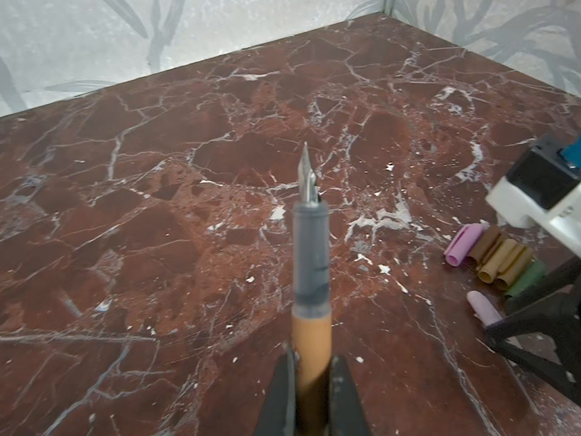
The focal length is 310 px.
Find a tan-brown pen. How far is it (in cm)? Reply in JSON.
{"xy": [311, 309], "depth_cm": 8.6}
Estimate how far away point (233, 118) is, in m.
0.448
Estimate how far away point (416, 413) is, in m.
0.221
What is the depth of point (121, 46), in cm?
50.7
